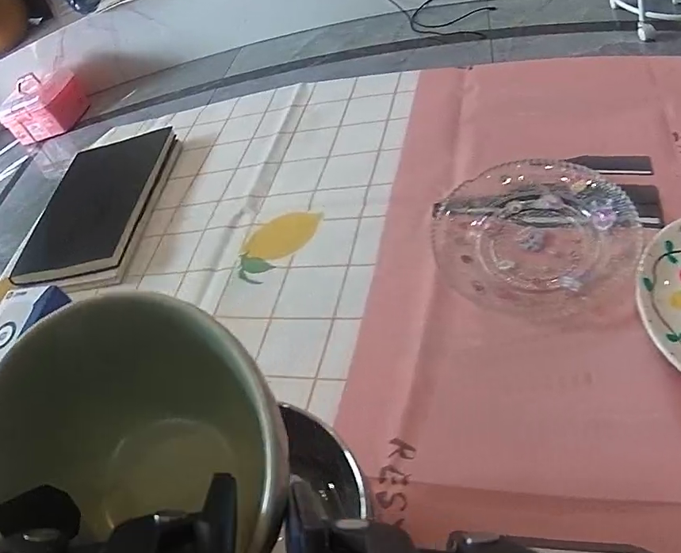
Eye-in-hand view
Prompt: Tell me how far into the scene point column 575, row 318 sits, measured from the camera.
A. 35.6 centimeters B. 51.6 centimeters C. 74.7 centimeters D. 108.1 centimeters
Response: A

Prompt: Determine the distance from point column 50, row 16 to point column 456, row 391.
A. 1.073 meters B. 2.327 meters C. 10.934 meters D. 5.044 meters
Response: B

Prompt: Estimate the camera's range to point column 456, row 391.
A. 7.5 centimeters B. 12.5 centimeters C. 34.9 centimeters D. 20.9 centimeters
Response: C

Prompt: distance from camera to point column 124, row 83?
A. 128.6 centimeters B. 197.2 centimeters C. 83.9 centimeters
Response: B

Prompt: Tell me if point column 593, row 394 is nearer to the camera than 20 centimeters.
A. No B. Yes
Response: A

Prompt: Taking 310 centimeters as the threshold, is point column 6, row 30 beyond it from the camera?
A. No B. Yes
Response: A

